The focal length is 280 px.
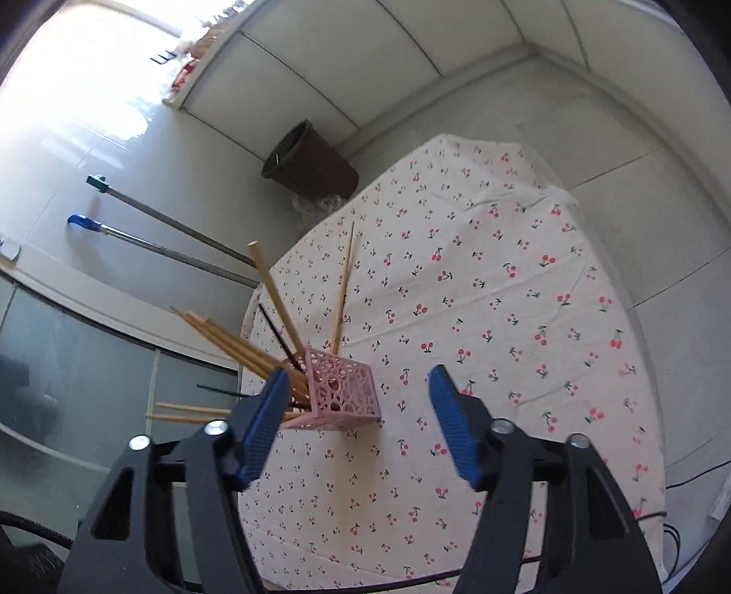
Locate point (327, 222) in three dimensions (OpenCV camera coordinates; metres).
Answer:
(-0.060, -0.145, 0.500)

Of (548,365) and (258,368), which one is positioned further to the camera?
(258,368)

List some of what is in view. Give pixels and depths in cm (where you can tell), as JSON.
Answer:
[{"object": "cloth", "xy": [503, 320], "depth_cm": 24.8}, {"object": "cable", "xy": [690, 480]}, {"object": "chopsticks", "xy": [229, 341], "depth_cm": 28.5}, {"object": "holder", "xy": [341, 393], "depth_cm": 27.3}]

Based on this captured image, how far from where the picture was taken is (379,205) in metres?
0.425

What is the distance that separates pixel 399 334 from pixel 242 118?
1.075 meters

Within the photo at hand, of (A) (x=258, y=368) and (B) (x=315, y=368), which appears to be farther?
(A) (x=258, y=368)

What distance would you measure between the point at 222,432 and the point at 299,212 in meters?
1.028

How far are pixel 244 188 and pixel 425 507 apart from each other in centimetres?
108.7

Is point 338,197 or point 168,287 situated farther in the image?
point 338,197

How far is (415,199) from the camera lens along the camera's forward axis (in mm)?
376

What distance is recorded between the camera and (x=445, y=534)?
19.4cm

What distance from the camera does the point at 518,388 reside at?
0.705ft

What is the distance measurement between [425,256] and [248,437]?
293mm

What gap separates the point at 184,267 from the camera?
657 millimetres

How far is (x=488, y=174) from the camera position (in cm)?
30.3

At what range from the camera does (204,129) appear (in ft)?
2.774

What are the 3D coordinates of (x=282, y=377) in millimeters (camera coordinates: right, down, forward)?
(-31, 30, 107)

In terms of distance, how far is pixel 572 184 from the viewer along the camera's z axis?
45.6 cm
